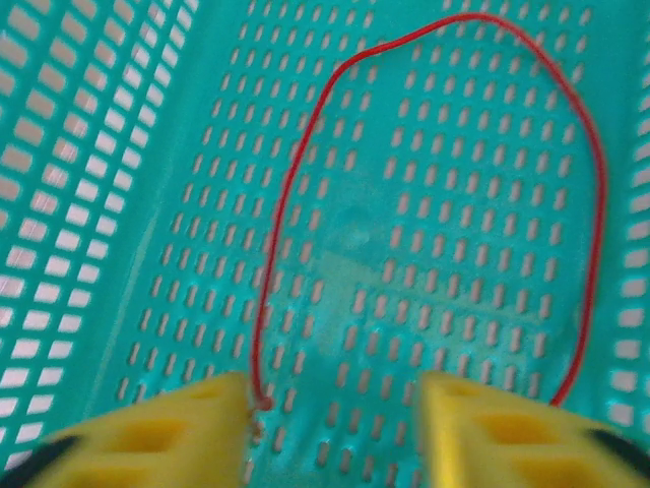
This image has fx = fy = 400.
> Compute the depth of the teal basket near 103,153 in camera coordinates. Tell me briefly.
Roughly 162 mm from the viewpoint.
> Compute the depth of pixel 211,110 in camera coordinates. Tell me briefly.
Roughly 192 mm from the viewpoint.
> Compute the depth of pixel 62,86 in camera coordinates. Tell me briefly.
Roughly 144 mm from the viewpoint.
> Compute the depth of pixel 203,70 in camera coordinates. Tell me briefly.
Roughly 195 mm from the viewpoint.
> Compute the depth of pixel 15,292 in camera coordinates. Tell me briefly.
Roughly 141 mm from the viewpoint.
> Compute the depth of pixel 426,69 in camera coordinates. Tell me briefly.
Roughly 183 mm from the viewpoint.
